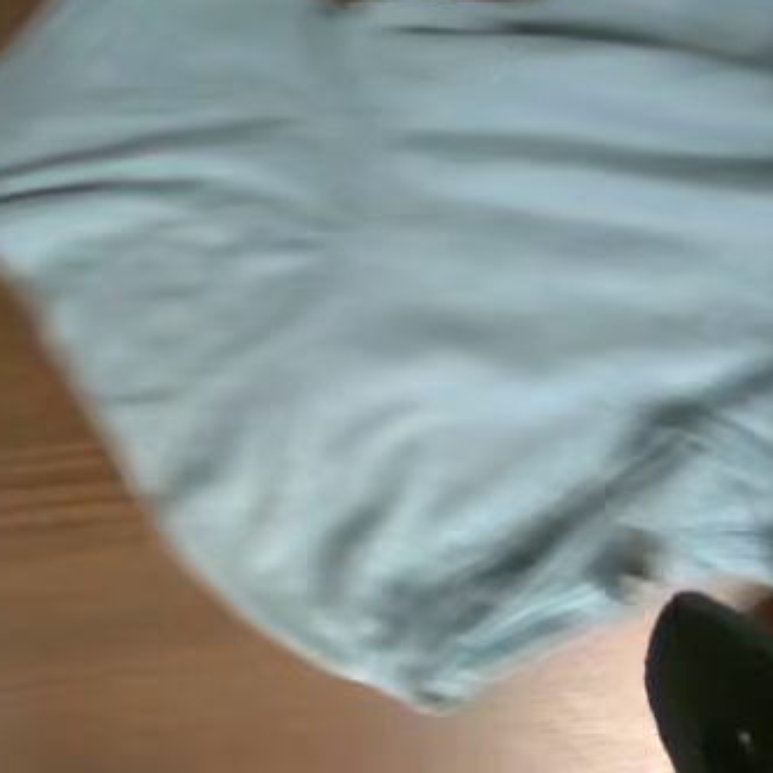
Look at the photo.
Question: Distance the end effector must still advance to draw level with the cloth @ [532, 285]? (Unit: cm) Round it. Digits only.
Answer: 24

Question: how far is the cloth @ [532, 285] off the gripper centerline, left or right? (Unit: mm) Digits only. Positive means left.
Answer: -99

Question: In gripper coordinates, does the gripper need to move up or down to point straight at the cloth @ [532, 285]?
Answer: down

